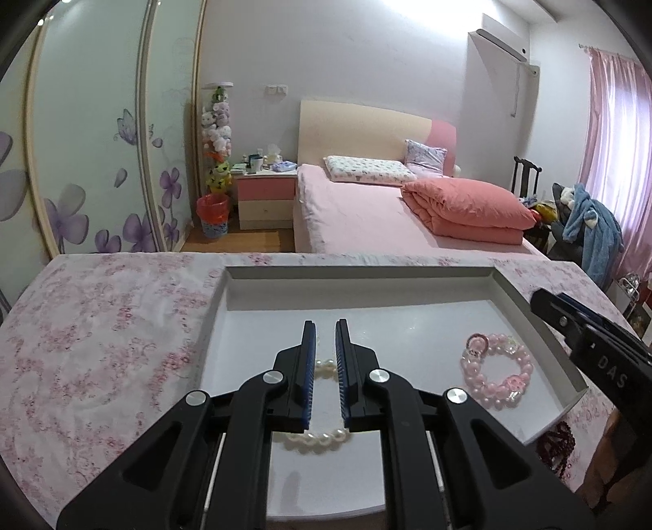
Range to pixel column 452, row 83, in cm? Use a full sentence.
Seen from the camera, pixel column 452, row 83 lies at a depth of 173.3 centimetres.
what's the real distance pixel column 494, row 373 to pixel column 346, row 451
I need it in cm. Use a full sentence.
Pixel column 494, row 373 and pixel column 346, row 451 are 15.6 centimetres apart.
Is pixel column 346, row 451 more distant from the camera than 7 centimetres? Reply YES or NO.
YES
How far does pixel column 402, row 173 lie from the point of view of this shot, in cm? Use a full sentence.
Pixel column 402, row 173 is at a depth of 174.6 centimetres.
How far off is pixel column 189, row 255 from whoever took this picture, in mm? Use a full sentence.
The depth of pixel column 189, row 255 is 304 millimetres.
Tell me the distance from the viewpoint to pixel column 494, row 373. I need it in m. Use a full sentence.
From the lens, pixel column 494, row 373 is about 0.181 metres away.
